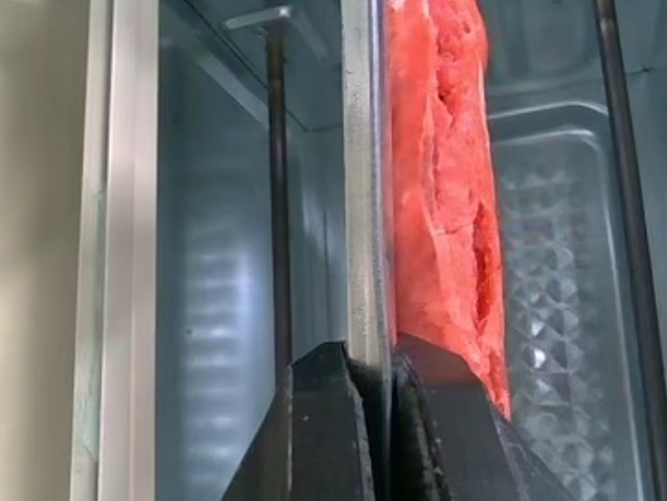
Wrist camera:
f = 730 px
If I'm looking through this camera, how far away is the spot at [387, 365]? about 8.2cm
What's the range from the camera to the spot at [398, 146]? about 10.1cm
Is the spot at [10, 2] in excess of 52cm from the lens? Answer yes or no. no
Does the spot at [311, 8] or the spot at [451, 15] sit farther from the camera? the spot at [311, 8]
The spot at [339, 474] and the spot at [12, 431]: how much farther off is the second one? about 15.8cm
